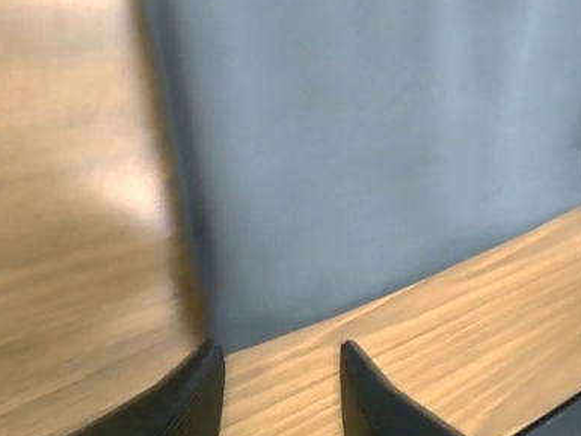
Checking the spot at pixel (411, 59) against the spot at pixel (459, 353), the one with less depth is the spot at pixel (411, 59).
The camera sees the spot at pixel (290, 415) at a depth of 220 millimeters.
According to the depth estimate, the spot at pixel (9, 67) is 145 millimeters from the camera.
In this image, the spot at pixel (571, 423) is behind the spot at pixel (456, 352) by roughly 82 millimeters.
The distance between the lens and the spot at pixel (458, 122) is 233 millimeters.
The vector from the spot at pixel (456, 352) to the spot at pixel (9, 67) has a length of 215 millimeters.
